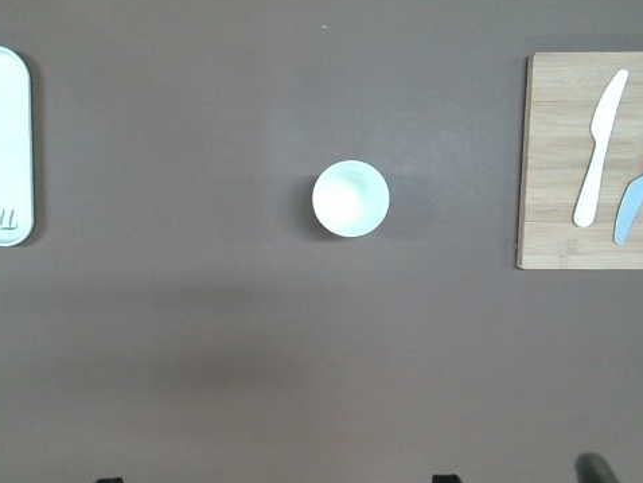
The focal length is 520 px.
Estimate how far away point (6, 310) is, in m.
0.625
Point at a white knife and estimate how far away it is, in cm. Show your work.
Position in the image: (607, 109)
Edges: (579, 226), (615, 74)
Size in the image = sqrt((615 - 579)^2 + (226 - 74)^2) = 156 px
True size: about 16.8 cm
Depth = focal length * true size / size in the image = 520 * 16.8 / 156 = 56.0 cm
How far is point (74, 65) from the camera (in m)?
0.582
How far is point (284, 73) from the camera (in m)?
0.582
